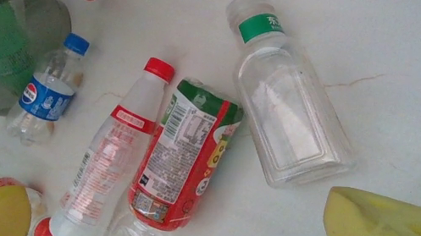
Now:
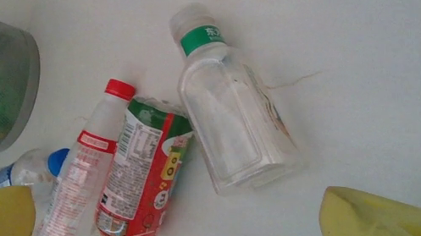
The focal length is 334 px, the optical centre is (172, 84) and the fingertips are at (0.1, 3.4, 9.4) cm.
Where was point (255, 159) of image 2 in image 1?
[316, 154]
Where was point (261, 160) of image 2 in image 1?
[323, 156]
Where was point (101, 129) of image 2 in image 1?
[138, 107]
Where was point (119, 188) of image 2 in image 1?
[163, 171]
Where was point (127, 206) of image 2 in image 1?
[170, 190]
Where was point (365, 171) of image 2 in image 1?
out of view
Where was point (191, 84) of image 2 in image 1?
[250, 71]
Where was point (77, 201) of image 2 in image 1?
[107, 177]
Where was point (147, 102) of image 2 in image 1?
[201, 87]
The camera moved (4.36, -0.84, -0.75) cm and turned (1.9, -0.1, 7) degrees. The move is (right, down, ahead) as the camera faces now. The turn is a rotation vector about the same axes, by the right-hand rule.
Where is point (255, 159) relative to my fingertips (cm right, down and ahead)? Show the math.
Match in image 1: (316, 154)
Lens distortion: small
With the camera's turn undone = (316, 154) rotated by (-1.9, 0.1, -7) degrees = (326, 147)
Disparity in x = 326 − 255 = 71 px
Pixels from centre = 326 − 172 = 154 px
Depth = (focal length × move right − pixels from centre × move ahead) / disparity = (334 × 4.36 − 154 × (-0.75)) / 71 = (1456.24 − (-115.5)) / 71 = 1571.74 / 71 = 22.1 cm
Right of the camera = (x − centre x) × depth / focal length = (255 − 172) × 22.1 / 334 = 5.5 cm
Down from the camera = (y − centre y) × depth / focal length = (159 − 84) × 22.1 / 334 = 5.0 cm
From the fingertips = (right, down, depth) − fingertips = (5.5, 5.0, 22.1) − (0.1, 3.4, 9.4) = (5.4, 1.6, 12.7) cm
Would closing now pinch that exact spot? no
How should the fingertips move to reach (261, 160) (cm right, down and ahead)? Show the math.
Match in image 1: (323, 156)
Lens distortion: small
With the camera's turn undone = (323, 156) rotated by (-1.9, 0.1, -7) degrees = (333, 149)
Disparity in x = 333 − 261 = 72 px
Pixels from centre = 333 − 172 = 161 px
Depth = (focal length × move right − pixels from centre × move ahead) / disparity = (334 × 4.36 − 161 × (-0.75)) / 72 = (1456.24 − (-120.75)) / 72 = 1576.99 / 72 = 21.9 cm
Right of the camera = (x − centre x) × depth / focal length = (261 − 172) × 21.9 / 334 = 5.8 cm
Down from the camera = (y − centre y) × depth / focal length = (160 − 84) × 21.9 / 334 = 5.0 cm
From the fingertips = (right, down, depth) − fingertips = (5.8, 5.0, 21.9) − (0.1, 3.4, 9.4) = (5.7, 1.6, 12.5) cm
Would closing now pinch that exact spot? no
